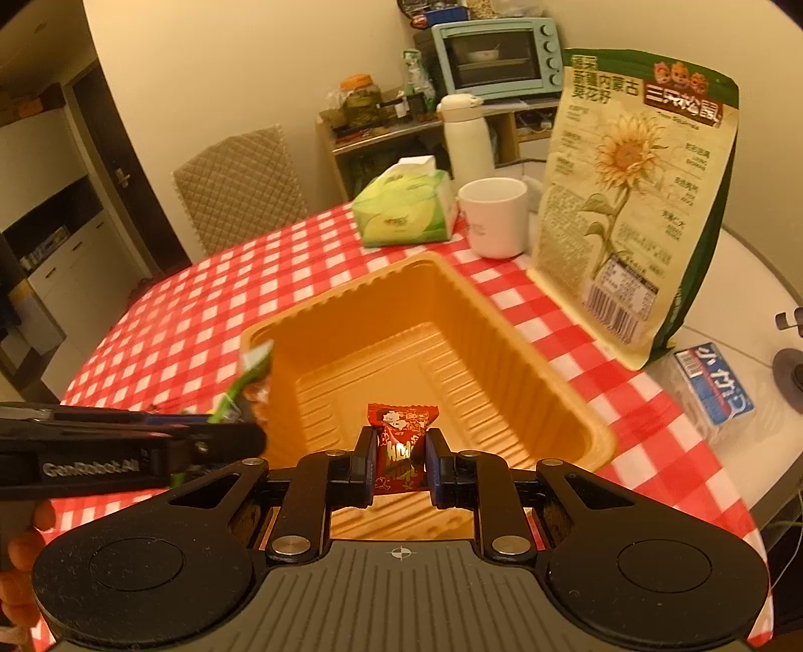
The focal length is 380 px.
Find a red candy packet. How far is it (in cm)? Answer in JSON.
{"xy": [402, 437], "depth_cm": 13.7}
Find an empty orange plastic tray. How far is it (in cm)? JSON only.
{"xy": [592, 427], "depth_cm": 19.2}
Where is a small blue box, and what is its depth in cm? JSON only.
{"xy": [713, 386], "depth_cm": 21.7}
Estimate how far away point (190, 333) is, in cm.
52.3
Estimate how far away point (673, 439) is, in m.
0.223
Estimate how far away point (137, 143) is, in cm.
107.0
